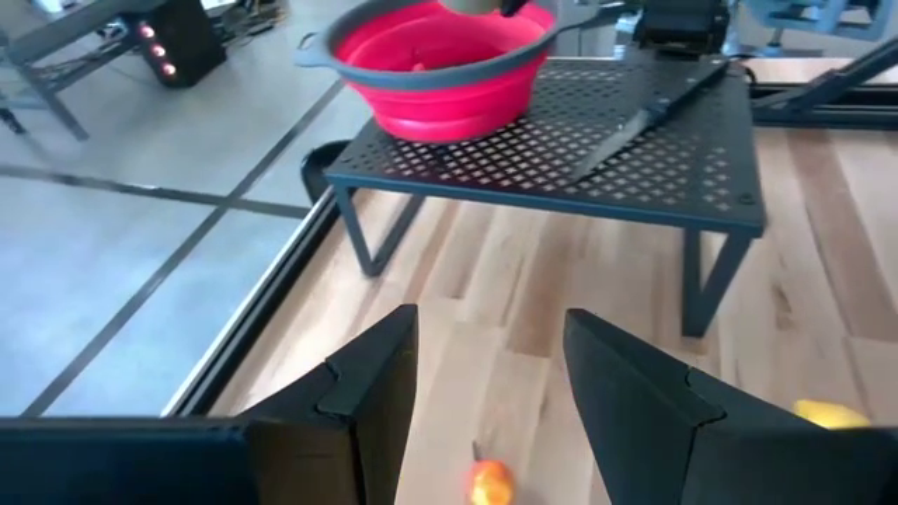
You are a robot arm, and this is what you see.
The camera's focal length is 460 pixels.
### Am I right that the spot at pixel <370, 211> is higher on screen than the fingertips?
Yes.

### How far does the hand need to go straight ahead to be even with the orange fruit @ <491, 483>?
13.5 cm.

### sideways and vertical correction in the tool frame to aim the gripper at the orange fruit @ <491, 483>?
1.6 cm to the right and 18.9 cm down.

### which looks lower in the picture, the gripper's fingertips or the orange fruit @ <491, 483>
The orange fruit @ <491, 483>.

